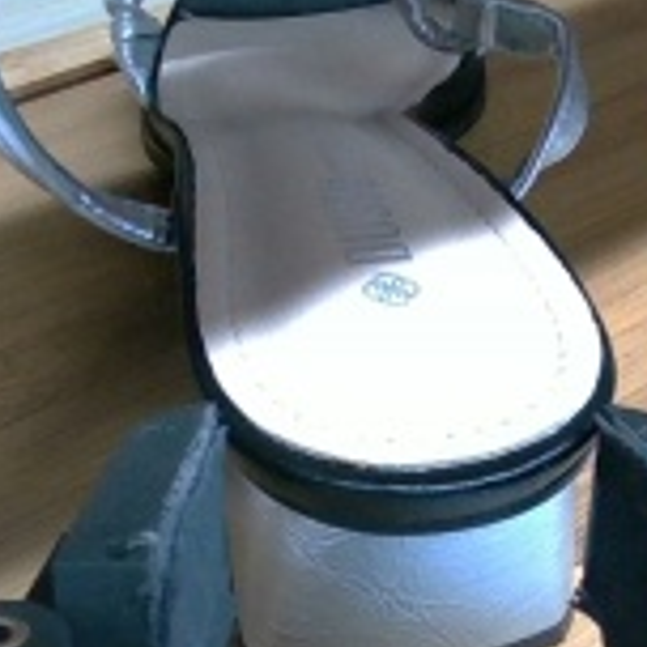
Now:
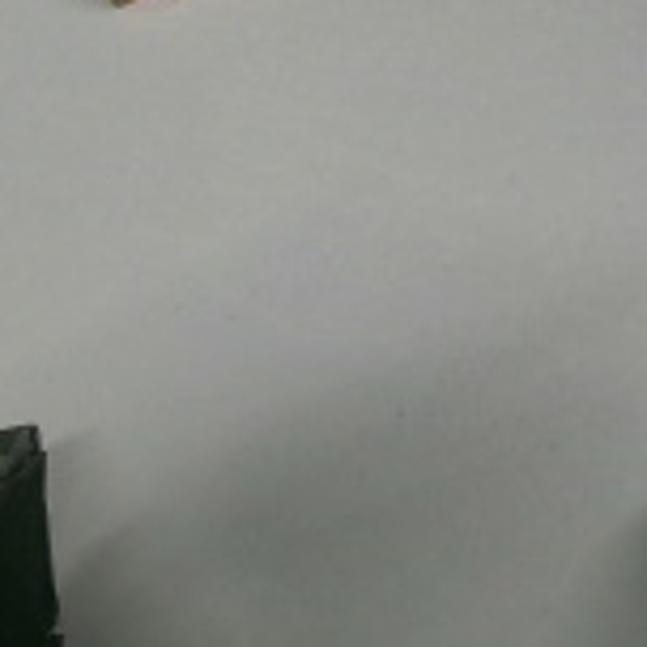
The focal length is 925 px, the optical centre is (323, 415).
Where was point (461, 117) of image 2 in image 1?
out of view
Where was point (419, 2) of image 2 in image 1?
out of view
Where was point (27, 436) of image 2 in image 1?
on the gripper
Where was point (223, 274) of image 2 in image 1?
out of view
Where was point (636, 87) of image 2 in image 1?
out of view
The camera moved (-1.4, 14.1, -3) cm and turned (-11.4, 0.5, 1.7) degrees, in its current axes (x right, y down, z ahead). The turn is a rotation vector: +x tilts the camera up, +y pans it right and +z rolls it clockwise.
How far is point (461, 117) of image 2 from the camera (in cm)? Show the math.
In image 1: out of view, so can't triangulate
Estimated depth ≈ 14.0 cm
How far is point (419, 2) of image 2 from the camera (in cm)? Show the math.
In image 1: out of view, so can't triangulate
Estimated depth ≈ 15.3 cm
